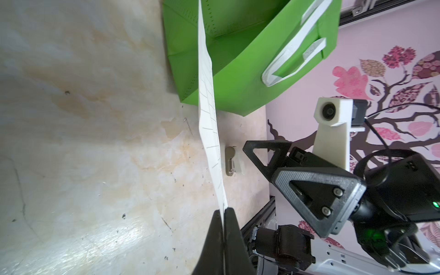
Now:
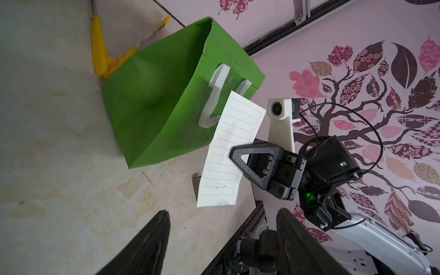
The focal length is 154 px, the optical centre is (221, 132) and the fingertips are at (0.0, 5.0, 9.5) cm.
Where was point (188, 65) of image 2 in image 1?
out of view
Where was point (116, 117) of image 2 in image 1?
[174, 40]
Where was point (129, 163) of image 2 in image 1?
[181, 96]
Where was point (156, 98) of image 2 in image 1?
[227, 26]
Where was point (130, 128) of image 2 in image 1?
[187, 58]
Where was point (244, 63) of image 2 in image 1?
[331, 13]
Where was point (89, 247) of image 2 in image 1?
[127, 176]
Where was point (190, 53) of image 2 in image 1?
out of view
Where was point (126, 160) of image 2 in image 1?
[177, 92]
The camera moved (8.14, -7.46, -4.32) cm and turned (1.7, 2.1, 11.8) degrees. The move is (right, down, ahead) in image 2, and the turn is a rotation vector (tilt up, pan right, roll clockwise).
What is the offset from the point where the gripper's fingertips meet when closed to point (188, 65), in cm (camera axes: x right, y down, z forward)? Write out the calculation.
In image 1: out of view, so can't triangulate
Estimated depth ~ 20.6 cm
Right of the camera ~ -4.3 cm
Down from the camera ~ -8.4 cm
Offset = (right, down, depth) - fingertips = (-4.3, -8.4, 20.6) - (0.0, 5.0, 9.5) = (-4.3, -13.4, 11.1) cm
Between the fingers? no
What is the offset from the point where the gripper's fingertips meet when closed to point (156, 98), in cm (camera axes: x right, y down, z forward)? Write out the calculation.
In image 1: (227, 26)
Lens distortion: small
Without the rotation = (227, 26) rotated by (-1.7, -2.1, -11.8) degrees = (200, 34)
Disparity in y = 34 - 98 = -64 px
Pixels from centre = 34 - 132 = -98 px
Depth = (focal length * move down - pixels from centre * move ahead) / disparity = (154 * (-7.46) - (-98) * (-4.32)) / (-64) = (-1148.84 - 423.36) / (-64) = -1572.2 / (-64) = 24.6 cm
Right of the camera ~ -10.4 cm
Down from the camera ~ -5.0 cm
Offset = (right, down, depth) - fingertips = (-10.4, -5.0, 24.6) - (0.0, 5.0, 9.5) = (-10.4, -10.0, 15.1) cm
Between the fingers? no
